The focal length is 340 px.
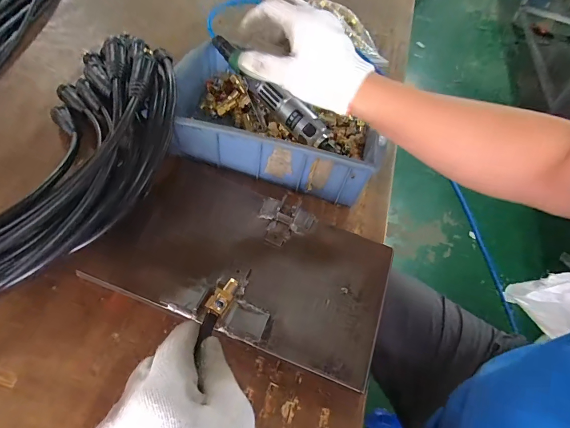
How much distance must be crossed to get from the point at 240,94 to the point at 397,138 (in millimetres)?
267

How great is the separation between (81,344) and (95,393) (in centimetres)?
4.7

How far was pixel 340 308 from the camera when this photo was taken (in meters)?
0.351

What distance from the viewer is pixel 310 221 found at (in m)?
0.413

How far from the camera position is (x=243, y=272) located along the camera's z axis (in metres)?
0.355

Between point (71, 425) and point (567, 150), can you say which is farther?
point (567, 150)

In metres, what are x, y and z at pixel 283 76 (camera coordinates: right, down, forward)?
(-0.002, -0.145, 0.355)

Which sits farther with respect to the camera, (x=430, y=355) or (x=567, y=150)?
(x=430, y=355)

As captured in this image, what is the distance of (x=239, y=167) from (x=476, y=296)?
1238 mm

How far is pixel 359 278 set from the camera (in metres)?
0.370

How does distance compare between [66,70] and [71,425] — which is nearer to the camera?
[71,425]

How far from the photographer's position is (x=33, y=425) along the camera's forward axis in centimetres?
26.4

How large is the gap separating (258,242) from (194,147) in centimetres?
15.8

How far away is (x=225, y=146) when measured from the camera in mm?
417

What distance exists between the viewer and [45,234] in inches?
13.60

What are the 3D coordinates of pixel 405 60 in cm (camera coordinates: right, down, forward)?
(29.0, -36.9, 81.2)

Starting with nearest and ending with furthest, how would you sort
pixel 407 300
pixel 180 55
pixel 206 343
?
1. pixel 206 343
2. pixel 407 300
3. pixel 180 55

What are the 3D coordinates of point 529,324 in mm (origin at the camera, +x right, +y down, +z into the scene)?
(734, 330, 1009)

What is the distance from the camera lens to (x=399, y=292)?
1.766ft

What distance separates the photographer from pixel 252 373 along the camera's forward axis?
0.310 metres

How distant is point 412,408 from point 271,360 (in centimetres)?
32.1

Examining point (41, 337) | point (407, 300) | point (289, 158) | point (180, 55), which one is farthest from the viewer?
point (180, 55)

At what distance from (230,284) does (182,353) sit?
7.2 cm
